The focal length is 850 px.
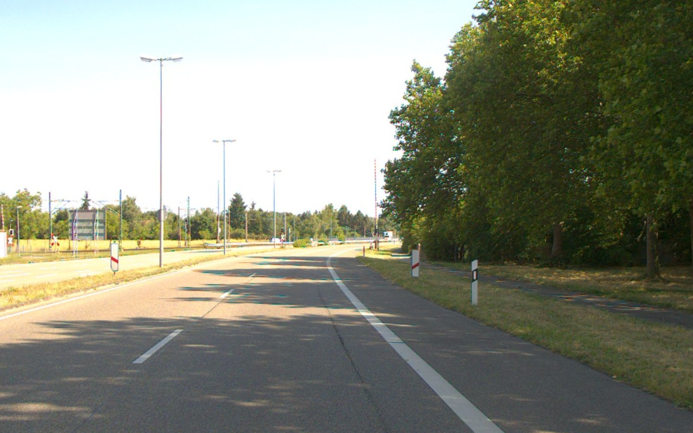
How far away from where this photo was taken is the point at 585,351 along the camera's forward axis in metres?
11.8

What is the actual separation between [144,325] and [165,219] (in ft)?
92.7

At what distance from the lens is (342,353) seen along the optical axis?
1160 centimetres

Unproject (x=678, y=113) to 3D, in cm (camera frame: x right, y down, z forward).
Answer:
(770, -227, 2027)

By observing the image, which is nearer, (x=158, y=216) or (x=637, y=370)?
(x=637, y=370)

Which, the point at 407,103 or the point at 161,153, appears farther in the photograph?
the point at 407,103

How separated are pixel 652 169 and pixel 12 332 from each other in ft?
54.4

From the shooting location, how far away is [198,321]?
16.0 metres

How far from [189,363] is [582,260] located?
150 feet

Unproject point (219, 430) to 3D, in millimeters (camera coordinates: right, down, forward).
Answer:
(-1035, 1656, 6855)

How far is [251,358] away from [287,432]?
13.3 ft

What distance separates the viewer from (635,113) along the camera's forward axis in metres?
22.0

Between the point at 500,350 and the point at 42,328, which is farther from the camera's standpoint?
the point at 42,328

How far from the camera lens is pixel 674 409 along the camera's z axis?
8180 mm

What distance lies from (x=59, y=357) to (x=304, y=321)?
6.14 metres

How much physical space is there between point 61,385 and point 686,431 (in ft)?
19.9

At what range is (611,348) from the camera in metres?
11.8

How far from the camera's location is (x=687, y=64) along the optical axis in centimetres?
2201

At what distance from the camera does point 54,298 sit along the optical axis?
20.8m

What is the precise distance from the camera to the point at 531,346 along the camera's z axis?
42.5 feet

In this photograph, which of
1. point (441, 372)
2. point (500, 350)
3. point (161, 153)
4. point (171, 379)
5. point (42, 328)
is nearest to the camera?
point (171, 379)

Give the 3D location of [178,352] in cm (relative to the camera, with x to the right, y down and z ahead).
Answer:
(-230, 177, 1153)

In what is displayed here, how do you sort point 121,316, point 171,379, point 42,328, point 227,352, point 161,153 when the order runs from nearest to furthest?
1. point 171,379
2. point 227,352
3. point 42,328
4. point 121,316
5. point 161,153
